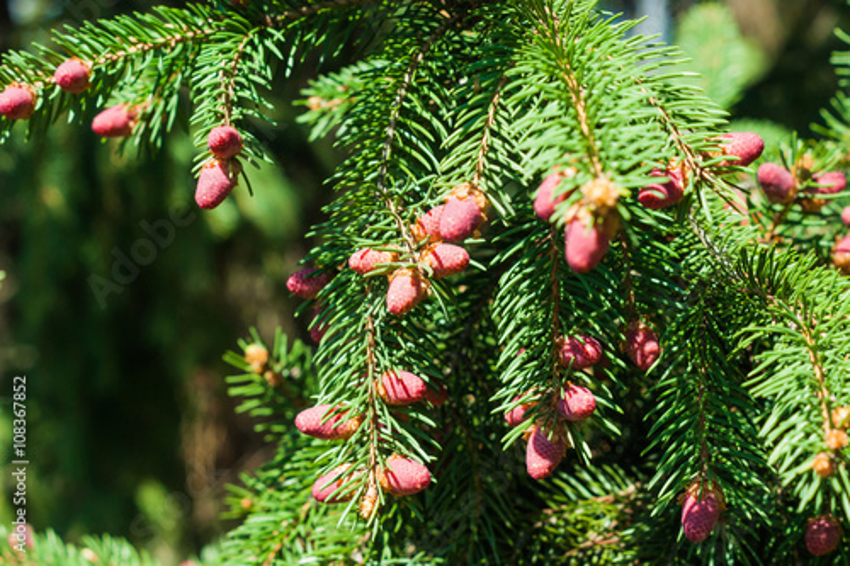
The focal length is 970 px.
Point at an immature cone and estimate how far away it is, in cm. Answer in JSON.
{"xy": [327, 425], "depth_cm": 29.6}
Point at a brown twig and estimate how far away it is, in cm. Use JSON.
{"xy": [393, 131], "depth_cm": 32.6}
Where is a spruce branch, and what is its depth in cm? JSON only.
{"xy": [487, 133], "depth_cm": 30.6}
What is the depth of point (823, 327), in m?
0.28
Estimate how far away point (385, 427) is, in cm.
30.2
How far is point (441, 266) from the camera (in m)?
0.28
